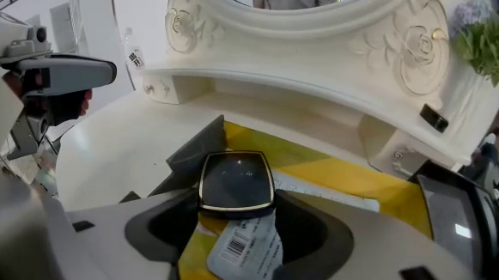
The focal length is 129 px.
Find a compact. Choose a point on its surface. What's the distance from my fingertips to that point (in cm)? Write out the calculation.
Where the fingertips would meet: at (228, 187), depth ≈ 10.7 cm
Compact: at (237, 182), depth ≈ 10.3 cm
Forward = object depth - fingertip depth = 10.3 - 10.7 = -0.4 cm
Right of the fingertips ≈ 0.7 cm
Down from the fingertips ≈ -0.7 cm
Straight-line distance = √(forward² + right² + down²) = √((-0.4)² + 0.7² + (-0.7)²) = 1.1 cm
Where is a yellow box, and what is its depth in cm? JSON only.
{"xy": [328, 173], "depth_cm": 10.9}
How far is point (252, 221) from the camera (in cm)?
9.6
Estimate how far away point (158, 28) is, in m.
0.307
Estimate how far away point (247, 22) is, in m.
0.206
